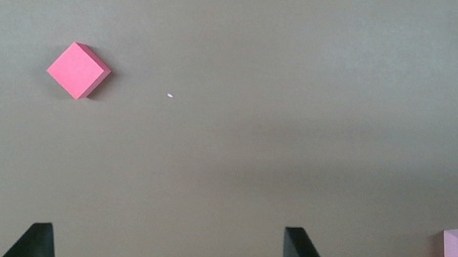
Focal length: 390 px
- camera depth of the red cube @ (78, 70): 557 mm.
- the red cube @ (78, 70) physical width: 66 mm.
